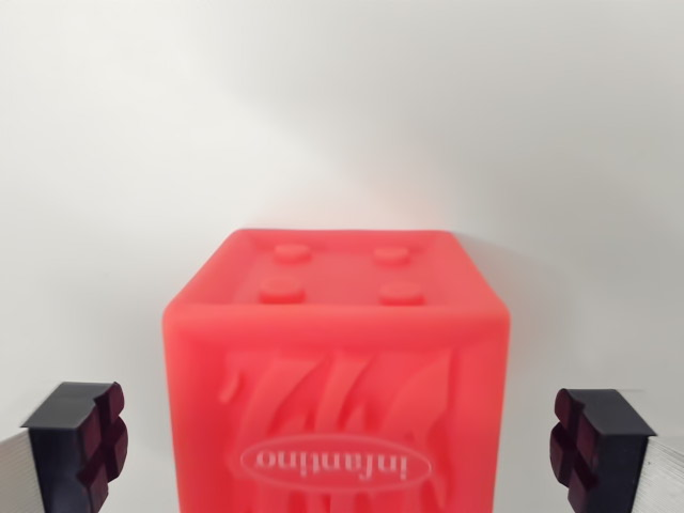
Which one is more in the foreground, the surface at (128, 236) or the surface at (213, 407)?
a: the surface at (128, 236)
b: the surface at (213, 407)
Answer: b
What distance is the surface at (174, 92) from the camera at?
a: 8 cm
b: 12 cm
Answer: b
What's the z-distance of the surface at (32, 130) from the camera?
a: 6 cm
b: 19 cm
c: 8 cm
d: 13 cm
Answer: d
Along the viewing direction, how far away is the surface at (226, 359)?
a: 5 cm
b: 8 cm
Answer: b
